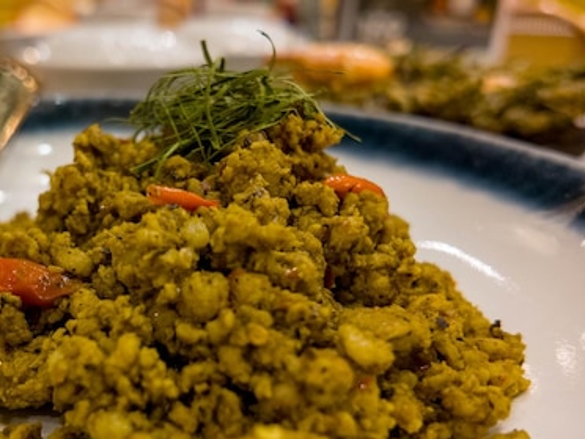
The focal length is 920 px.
Estimate how far from the lens the orange chili strip @ (x=22, y=279) is. (Unit: inches) Answer in JSON. -> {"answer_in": 8.0}
